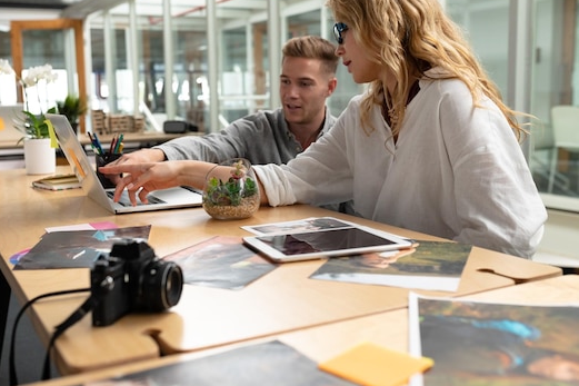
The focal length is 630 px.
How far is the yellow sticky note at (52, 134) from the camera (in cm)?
238.7
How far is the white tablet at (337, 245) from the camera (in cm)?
120.0
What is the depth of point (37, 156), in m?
2.58
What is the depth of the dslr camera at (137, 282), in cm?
82.0
